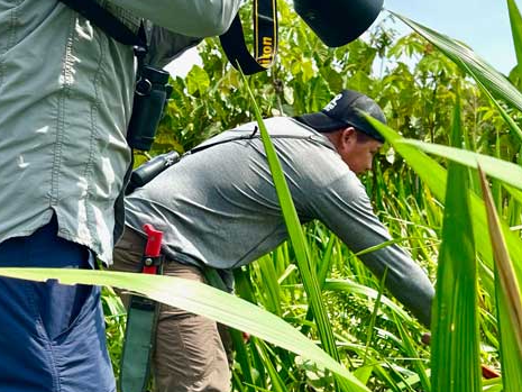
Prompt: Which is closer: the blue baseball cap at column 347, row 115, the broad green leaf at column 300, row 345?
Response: broad green leaf

